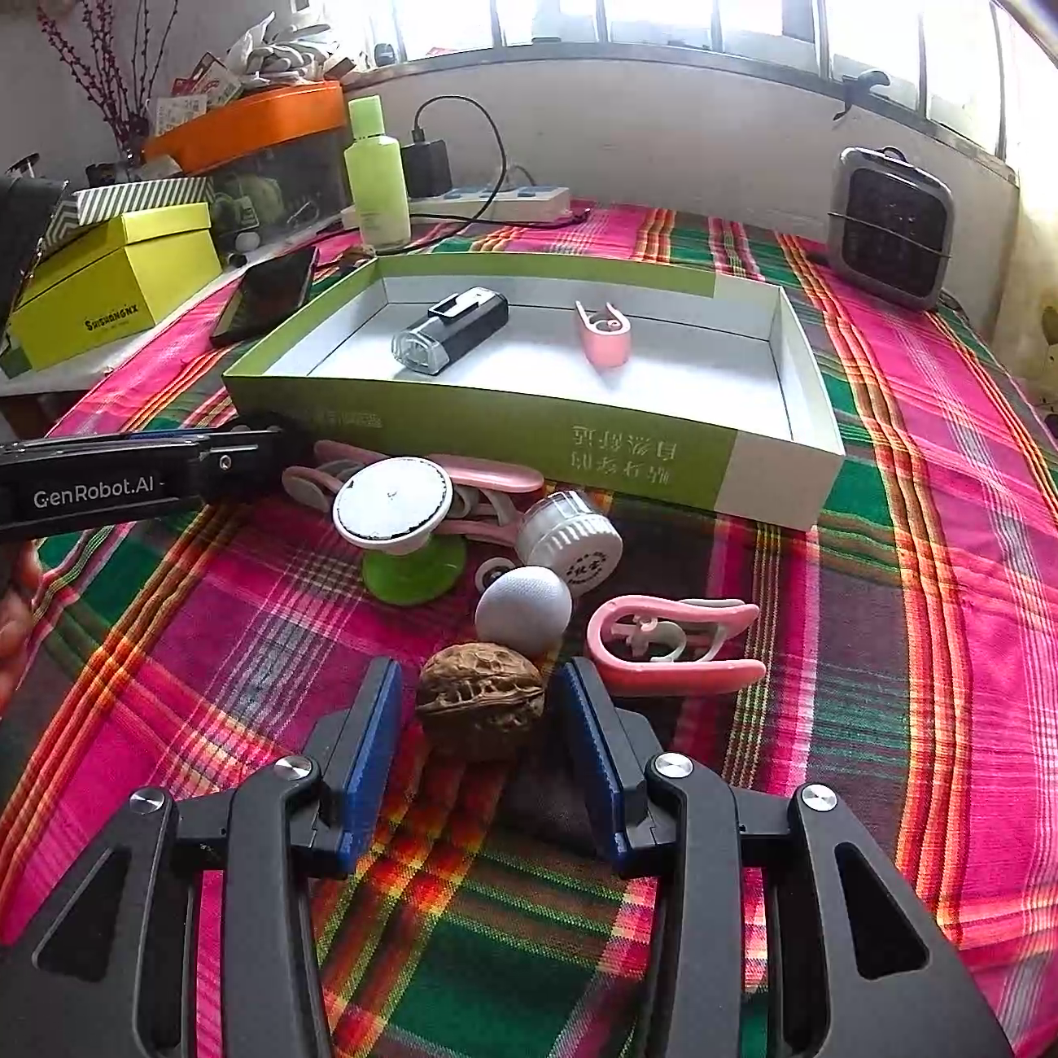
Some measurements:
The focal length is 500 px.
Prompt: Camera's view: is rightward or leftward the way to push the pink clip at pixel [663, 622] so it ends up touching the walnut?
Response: Leftward

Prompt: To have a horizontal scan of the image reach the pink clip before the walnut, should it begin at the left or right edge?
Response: Right

